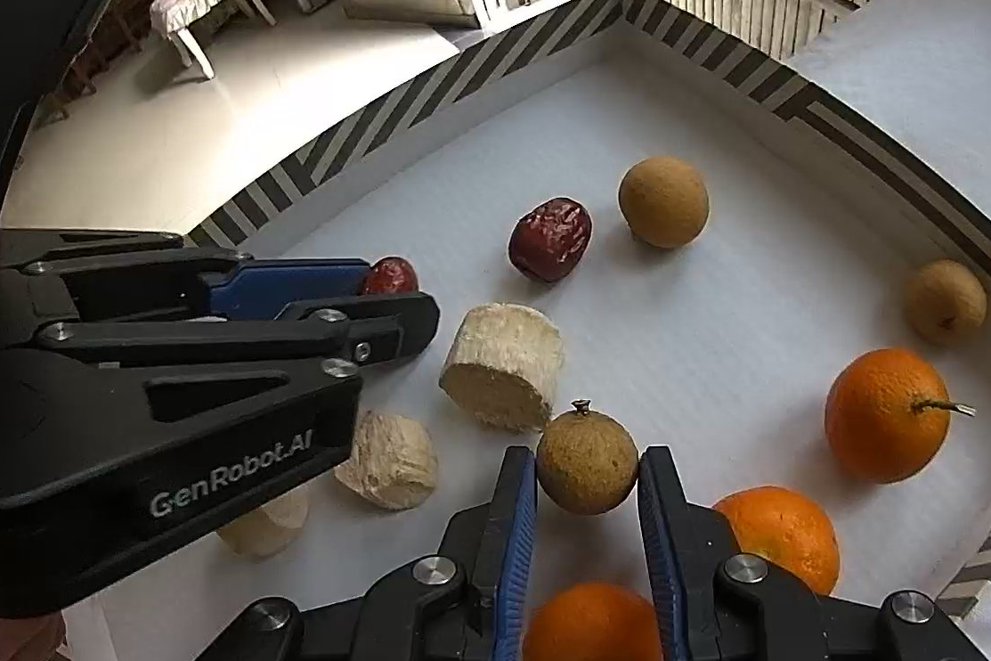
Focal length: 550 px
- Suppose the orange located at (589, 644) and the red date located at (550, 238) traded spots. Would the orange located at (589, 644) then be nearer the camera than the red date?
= no
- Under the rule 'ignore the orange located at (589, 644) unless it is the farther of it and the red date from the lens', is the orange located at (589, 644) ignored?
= yes
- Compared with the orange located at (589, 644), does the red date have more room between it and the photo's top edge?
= no
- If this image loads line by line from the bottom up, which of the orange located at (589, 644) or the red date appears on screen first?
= the orange
